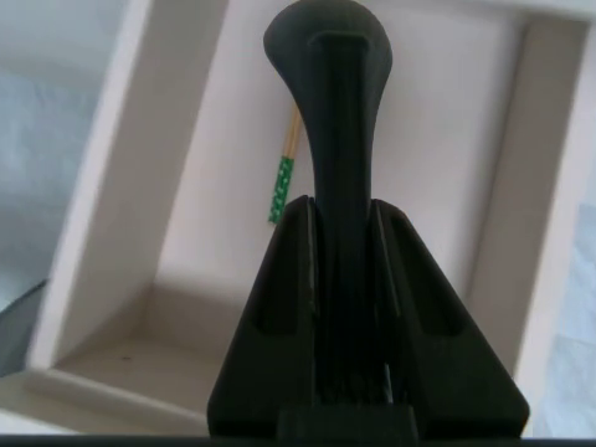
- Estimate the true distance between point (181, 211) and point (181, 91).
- about 4.8 inches
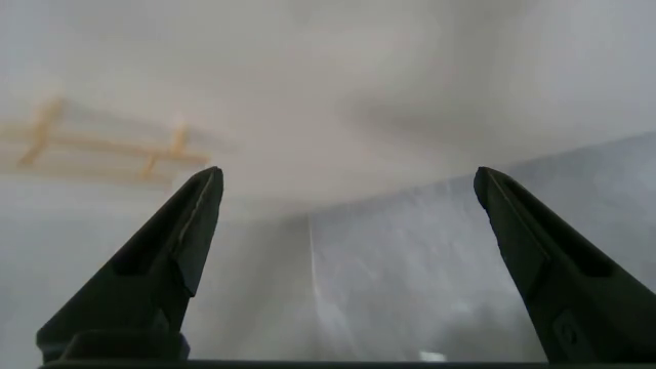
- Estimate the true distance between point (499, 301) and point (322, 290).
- about 18.6 inches
